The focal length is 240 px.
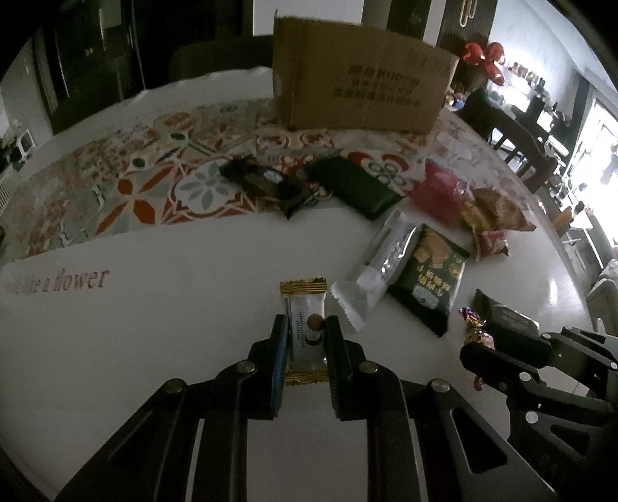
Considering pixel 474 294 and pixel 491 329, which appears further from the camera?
pixel 474 294

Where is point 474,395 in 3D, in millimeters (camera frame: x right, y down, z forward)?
(119, 94, 117)

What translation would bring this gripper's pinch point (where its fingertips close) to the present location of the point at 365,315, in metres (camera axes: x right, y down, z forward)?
(0.037, -0.002, 0.011)

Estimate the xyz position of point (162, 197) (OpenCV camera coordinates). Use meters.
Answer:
(-0.139, -0.063, 0.194)

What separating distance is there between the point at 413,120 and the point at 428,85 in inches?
2.48

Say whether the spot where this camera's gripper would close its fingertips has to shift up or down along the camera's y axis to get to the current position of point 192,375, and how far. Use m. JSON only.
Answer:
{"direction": "down", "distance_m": 0.033}

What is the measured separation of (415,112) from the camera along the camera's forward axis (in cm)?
26.1

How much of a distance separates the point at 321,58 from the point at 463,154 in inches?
10.37

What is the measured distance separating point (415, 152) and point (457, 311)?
21.5 centimetres

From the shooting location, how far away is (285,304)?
0.428 ft

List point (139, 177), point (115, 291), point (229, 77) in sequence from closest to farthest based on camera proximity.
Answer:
point (115, 291) < point (139, 177) < point (229, 77)

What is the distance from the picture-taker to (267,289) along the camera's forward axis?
0.15 meters

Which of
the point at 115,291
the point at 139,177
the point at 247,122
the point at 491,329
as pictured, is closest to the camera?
the point at 491,329

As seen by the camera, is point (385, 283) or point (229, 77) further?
point (229, 77)

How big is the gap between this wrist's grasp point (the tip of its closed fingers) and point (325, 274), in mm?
43

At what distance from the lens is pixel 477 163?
0.932ft

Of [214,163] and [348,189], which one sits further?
[214,163]

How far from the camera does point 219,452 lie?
0.134ft

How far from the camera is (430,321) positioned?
14.3 centimetres

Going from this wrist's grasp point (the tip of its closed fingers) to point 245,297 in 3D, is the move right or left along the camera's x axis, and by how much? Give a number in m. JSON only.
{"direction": "left", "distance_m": 0.039}

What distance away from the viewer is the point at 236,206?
190mm

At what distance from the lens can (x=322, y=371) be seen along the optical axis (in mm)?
111

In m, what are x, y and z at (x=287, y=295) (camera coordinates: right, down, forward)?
(-0.011, 0.018, 0.132)

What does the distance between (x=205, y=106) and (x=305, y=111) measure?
0.21 m

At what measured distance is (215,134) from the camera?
0.26 meters

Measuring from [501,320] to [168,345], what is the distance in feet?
0.80

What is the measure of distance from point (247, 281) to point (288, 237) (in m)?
0.05
